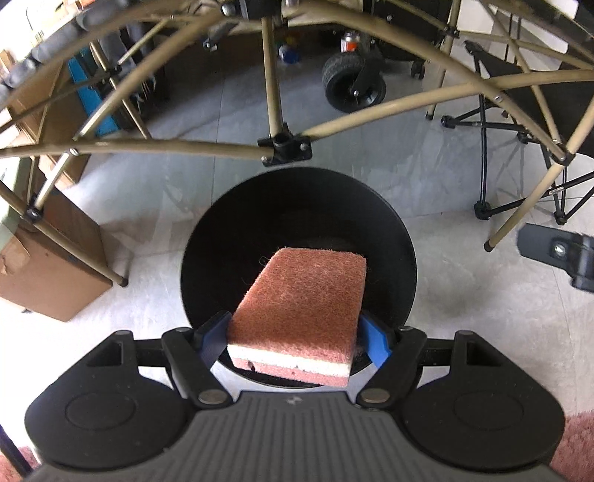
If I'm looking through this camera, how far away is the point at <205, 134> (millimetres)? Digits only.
733
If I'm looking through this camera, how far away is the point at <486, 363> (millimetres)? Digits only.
71
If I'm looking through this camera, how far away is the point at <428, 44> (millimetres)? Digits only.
144
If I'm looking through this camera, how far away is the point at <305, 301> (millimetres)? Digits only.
150
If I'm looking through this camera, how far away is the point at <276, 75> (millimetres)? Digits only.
264
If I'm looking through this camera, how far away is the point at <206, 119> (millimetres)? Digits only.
762
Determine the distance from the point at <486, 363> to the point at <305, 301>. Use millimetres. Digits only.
99
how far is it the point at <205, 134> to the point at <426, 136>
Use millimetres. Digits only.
626
